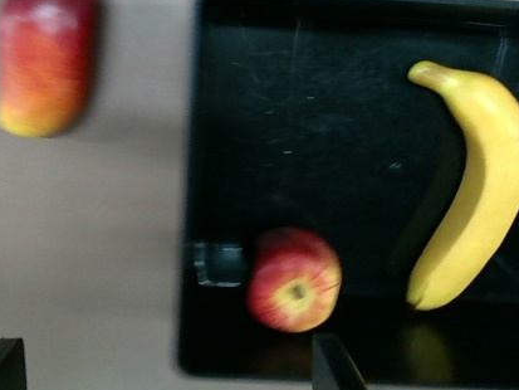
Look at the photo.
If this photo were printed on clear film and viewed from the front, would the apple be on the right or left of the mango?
Right.
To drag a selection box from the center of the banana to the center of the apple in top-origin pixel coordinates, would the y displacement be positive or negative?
Positive.
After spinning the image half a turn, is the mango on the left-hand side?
No.
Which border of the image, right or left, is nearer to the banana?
Right.
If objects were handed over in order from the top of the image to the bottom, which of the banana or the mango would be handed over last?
The banana.
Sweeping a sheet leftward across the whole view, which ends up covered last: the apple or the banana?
The apple.
